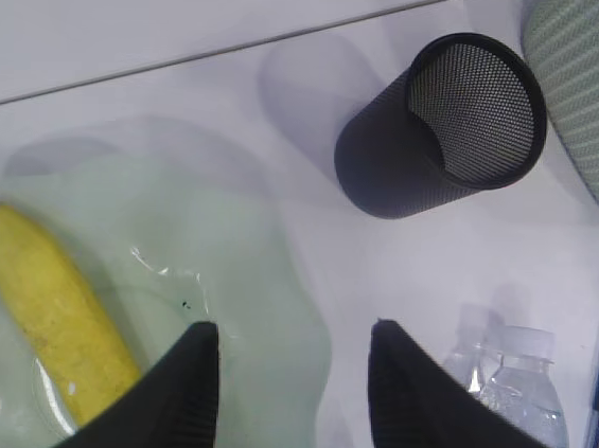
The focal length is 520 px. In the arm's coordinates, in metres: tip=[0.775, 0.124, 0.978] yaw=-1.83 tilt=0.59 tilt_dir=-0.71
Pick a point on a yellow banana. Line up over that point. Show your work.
Yellow banana: at (78, 345)
Where the gripper would land: (197, 324)
Error right in the image ≈ -0.062 m
Error up in the image ≈ -0.008 m
Image right, in the arm's axes = (cos(yaw), sin(yaw)) = (cos(-1.83), sin(-1.83)) = (-0.256, -0.967)
Image up, in the arm's axes = (-sin(yaw), cos(yaw)) = (0.967, -0.256)
Move = error right * image right + error up * image up = -0.062 * (-0.256, -0.967) + (-0.008) * (0.967, -0.256) = (0.008, 0.062) m
New position = tip + move = (0.775, 0.124) + (0.008, 0.062) = (0.783, 0.186) m
Length of the move = sqrt(0.008^2 + 0.062^2) = 0.063 m
Lined up to begin with (within 0.02 m)? 0.063 >= 0.02, so no
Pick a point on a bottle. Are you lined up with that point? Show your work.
Bottle: at (520, 392)
Where the gripper would land: (197, 324)
Error right in the image ≈ 0.224 m
Error up in the image ≈ -0.046 m
Image right, in the arm's axes = (cos(yaw), sin(yaw)) = (cos(-1.83), sin(-1.83)) = (-0.256, -0.967)
Image up, in the arm's axes = (-sin(yaw), cos(yaw)) = (0.967, -0.256)
Move = error right * image right + error up * image up = 0.224 * (-0.256, -0.967) + (-0.046) * (0.967, -0.256) = (-0.102, -0.205) m
New position = tip + move = (0.775, 0.124) + (-0.102, -0.205) = (0.673, -0.081) m
Length of the move = sqrt((-0.102)^2 + (-0.205)^2) = 0.229 m
Lined up (within 0.02 m)? 0.229 >= 0.02, so no
